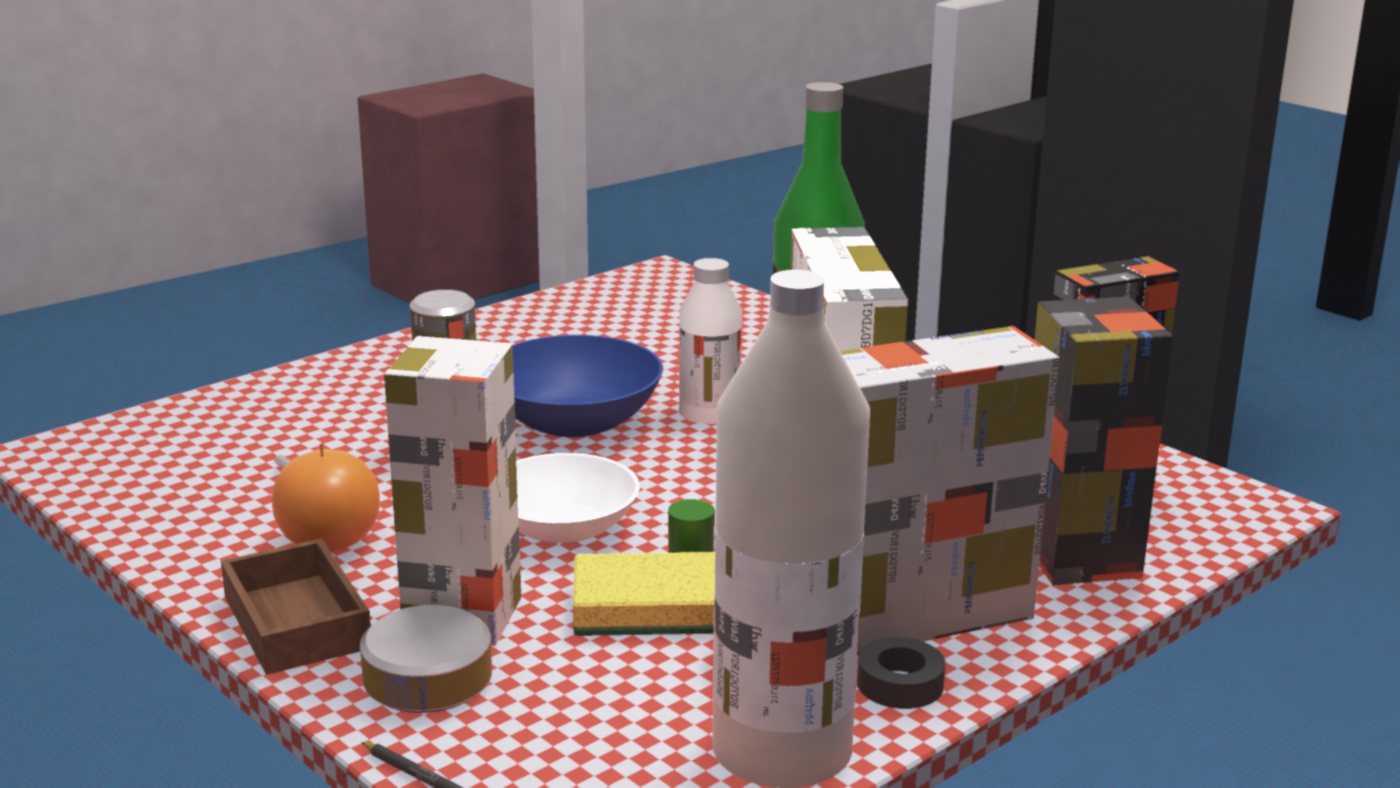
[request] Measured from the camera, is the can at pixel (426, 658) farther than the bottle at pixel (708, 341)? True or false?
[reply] False.
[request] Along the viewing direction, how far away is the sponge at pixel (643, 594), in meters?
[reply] About 1.22 m.
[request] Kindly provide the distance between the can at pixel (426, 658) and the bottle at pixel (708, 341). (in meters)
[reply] About 0.48 m.
